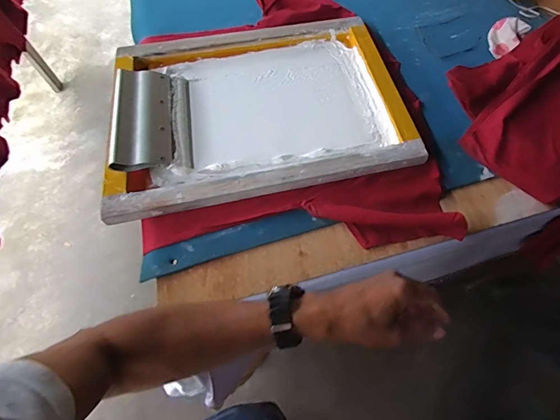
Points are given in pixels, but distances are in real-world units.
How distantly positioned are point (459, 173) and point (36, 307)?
1624 mm

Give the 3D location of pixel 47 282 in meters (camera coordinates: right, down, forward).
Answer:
(-0.911, 0.273, 1.668)

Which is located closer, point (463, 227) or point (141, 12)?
point (463, 227)

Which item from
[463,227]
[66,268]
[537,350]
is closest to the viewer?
[463,227]

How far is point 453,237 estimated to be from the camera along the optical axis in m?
0.645

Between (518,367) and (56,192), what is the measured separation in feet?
6.782

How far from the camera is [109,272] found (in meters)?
1.747

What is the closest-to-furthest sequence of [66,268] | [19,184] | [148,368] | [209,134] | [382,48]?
[148,368] → [209,134] → [382,48] → [66,268] → [19,184]

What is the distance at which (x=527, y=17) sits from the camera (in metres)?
0.919

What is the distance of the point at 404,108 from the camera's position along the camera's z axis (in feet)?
2.568

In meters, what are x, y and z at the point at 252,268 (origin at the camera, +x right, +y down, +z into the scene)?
(-0.043, 0.096, 0.671)

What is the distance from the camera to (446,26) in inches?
36.02

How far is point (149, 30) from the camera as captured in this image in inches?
40.11

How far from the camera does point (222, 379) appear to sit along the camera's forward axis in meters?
0.805

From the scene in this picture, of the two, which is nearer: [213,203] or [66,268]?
[213,203]

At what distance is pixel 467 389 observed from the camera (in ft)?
4.514

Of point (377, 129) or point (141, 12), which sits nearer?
point (377, 129)

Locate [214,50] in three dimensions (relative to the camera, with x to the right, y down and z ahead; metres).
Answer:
(-0.159, -0.397, 0.907)

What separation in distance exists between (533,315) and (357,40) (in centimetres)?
123.5

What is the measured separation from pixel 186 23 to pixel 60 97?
147.9 centimetres

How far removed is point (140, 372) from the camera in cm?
41.1

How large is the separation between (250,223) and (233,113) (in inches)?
11.36

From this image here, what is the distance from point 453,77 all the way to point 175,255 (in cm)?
69.8
